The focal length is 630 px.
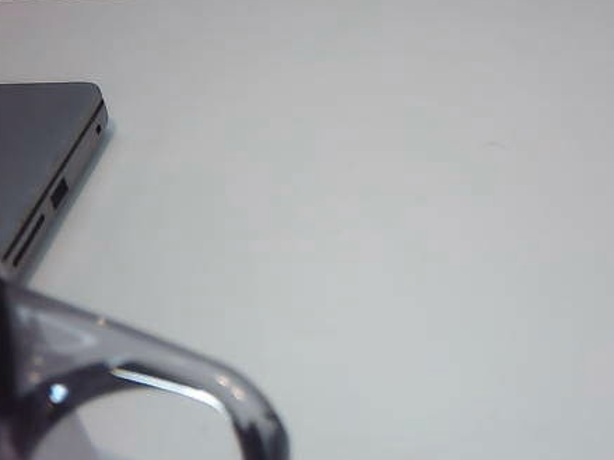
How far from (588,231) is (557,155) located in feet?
0.150

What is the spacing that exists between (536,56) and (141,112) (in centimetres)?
19.5

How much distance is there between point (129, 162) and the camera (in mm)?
278

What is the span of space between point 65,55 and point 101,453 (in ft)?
0.844

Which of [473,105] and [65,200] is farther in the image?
[473,105]

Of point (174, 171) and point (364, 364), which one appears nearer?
point (364, 364)

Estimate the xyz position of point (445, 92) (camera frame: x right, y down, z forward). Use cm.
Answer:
(6.5, -6.4, 29.8)

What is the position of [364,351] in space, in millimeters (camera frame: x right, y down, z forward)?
(17, 37, 190)

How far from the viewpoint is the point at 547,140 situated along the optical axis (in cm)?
26.3

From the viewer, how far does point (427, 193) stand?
0.244 metres

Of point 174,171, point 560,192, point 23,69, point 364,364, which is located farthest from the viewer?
point 23,69

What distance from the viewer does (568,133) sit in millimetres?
265

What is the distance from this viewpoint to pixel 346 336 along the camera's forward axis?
195mm

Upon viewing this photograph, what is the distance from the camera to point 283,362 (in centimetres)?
19.0

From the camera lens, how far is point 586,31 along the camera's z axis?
333mm

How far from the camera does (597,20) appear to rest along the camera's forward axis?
340 mm

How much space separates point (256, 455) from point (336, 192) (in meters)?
0.113

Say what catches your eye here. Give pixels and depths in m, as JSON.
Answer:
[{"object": "squared handle", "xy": [255, 434], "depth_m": 0.172}]
